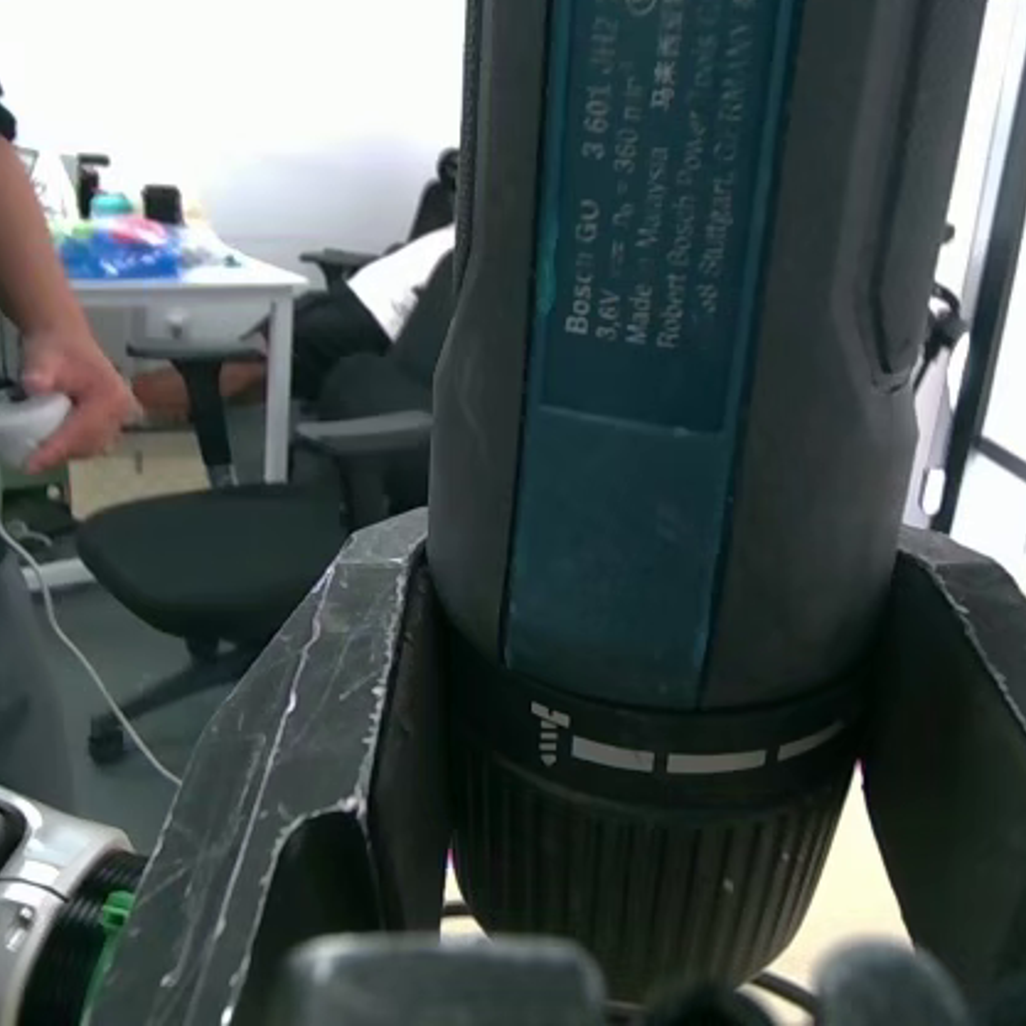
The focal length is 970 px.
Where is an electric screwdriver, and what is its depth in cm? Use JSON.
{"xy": [727, 35], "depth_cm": 5.8}
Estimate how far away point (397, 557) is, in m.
0.079
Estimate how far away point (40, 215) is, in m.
0.774
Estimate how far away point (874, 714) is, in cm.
8.1
